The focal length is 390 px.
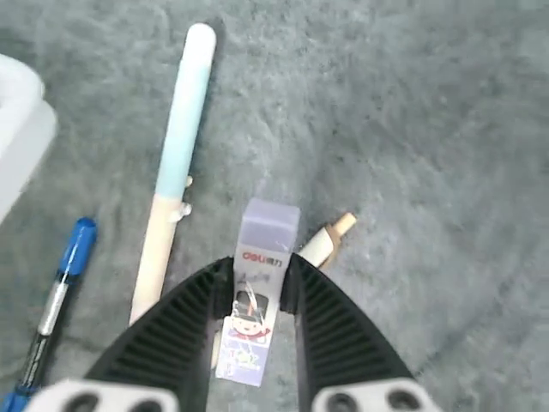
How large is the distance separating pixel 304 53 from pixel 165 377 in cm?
13.3

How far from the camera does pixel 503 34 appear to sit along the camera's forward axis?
16.0 cm

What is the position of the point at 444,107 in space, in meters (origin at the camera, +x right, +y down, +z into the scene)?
(0.070, -0.043, 0.168)

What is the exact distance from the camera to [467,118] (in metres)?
0.169

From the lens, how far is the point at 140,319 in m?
0.096

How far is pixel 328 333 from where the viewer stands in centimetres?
9.7

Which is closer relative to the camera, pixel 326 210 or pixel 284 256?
pixel 284 256

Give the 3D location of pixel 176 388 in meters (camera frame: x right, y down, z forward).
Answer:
(-0.022, 0.038, 0.080)

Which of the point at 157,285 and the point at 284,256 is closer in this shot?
the point at 284,256

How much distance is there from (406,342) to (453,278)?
0.041 metres

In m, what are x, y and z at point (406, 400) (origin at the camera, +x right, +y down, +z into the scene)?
(0.024, 0.037, 0.075)

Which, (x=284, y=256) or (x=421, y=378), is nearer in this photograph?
(x=284, y=256)

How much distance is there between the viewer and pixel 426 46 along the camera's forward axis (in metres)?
0.162

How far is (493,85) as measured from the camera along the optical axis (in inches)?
6.50

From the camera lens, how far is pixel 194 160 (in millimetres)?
175

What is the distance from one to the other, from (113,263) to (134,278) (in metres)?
0.012

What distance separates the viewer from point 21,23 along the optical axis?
162 mm

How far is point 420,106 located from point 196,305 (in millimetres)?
125

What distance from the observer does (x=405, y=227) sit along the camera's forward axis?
18.1 cm

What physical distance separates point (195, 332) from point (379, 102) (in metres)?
0.122

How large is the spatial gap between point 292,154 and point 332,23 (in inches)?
2.20
